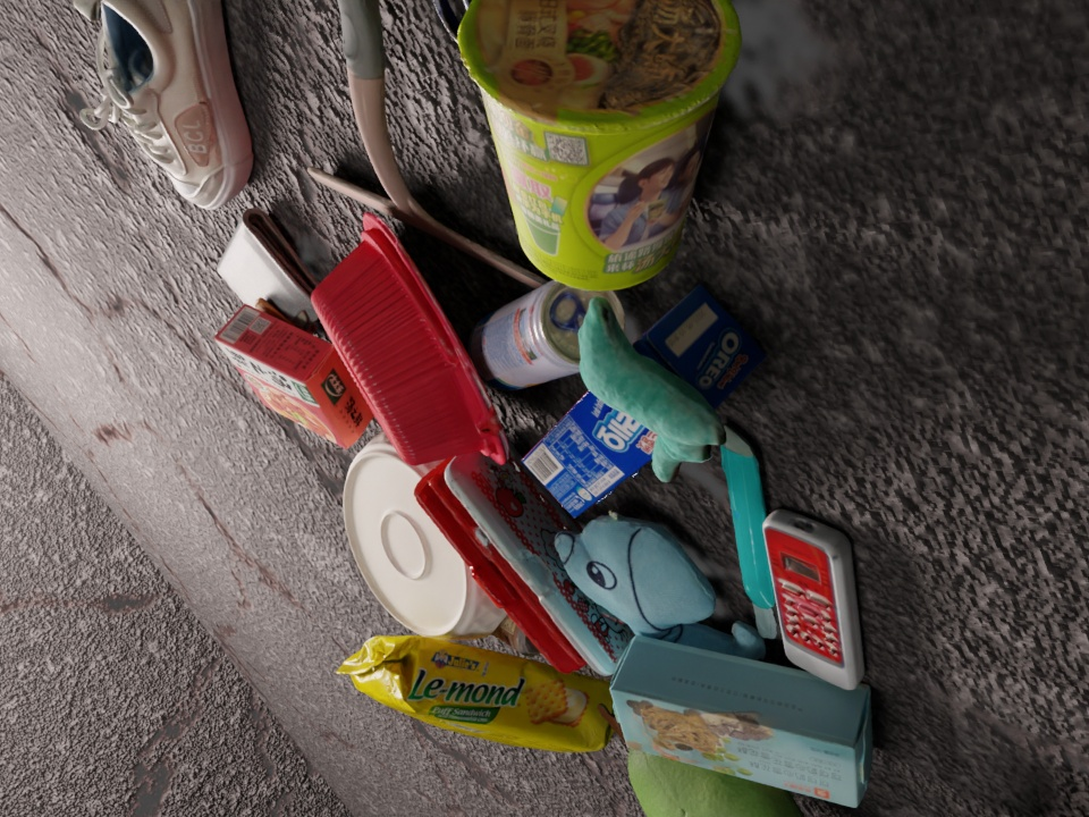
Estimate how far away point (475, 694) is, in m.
0.925
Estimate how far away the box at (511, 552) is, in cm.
79.1
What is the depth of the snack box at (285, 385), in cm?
90.7
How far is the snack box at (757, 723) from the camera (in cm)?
71.1
